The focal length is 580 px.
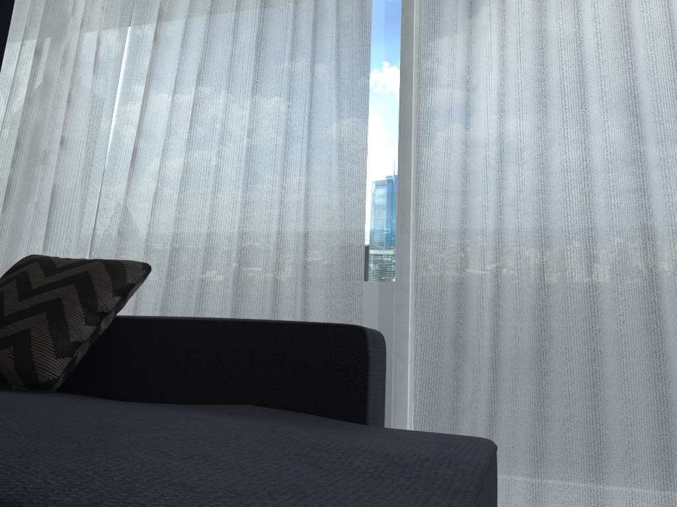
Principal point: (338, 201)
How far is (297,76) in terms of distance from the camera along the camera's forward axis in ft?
7.37

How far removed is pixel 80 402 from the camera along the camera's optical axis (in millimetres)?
950

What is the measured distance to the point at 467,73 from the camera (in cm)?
192

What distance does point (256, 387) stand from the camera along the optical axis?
1.27 m

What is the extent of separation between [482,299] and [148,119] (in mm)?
1471

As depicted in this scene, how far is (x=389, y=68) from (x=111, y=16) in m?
1.32

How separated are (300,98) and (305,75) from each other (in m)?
0.10

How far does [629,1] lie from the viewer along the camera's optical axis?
185 cm

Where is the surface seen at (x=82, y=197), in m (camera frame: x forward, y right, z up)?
(2.37, -1.04, 0.02)

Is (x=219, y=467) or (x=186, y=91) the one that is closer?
(x=219, y=467)

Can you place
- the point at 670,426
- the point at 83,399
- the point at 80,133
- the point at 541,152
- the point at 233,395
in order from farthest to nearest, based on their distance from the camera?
the point at 80,133 → the point at 541,152 → the point at 670,426 → the point at 233,395 → the point at 83,399

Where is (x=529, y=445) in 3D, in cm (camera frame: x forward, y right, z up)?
(161, 53, -67)

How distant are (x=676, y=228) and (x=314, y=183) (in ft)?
3.72

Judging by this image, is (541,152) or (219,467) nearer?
(219,467)

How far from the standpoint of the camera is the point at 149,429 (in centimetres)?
72

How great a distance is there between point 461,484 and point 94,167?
7.13 ft

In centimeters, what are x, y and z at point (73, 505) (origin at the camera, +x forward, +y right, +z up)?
(44, -20, -23)

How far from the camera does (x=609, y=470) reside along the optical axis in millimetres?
1542

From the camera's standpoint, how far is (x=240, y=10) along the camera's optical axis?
2.41 meters

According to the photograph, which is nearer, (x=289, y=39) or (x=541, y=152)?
(x=541, y=152)

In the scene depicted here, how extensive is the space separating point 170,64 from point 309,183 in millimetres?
900

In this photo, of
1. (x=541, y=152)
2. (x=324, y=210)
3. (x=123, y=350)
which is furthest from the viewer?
(x=324, y=210)

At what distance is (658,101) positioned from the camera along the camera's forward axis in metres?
1.81
